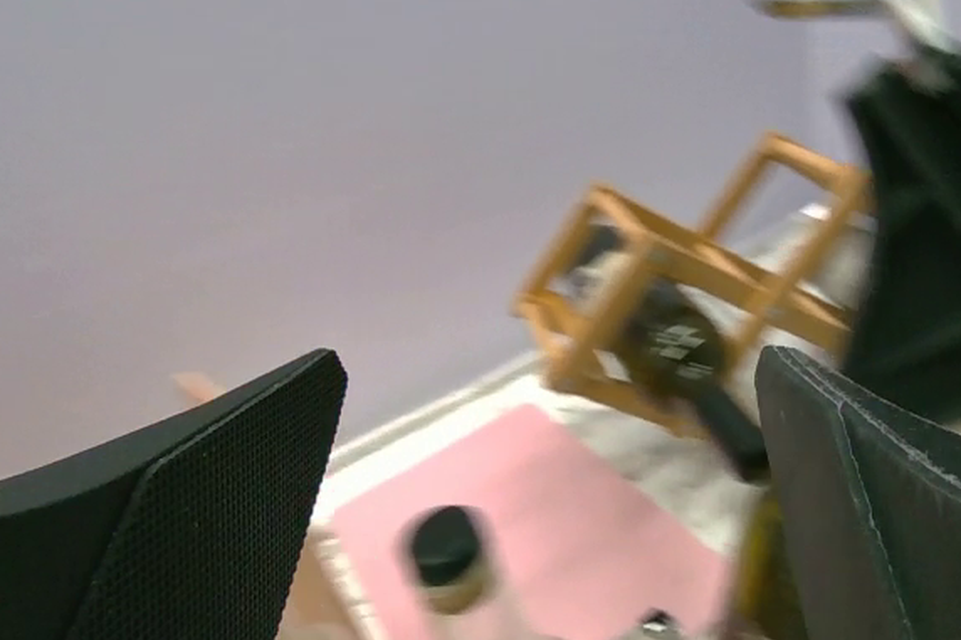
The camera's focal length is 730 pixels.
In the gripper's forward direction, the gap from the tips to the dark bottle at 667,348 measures 7 in.
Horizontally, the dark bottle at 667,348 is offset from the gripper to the right.
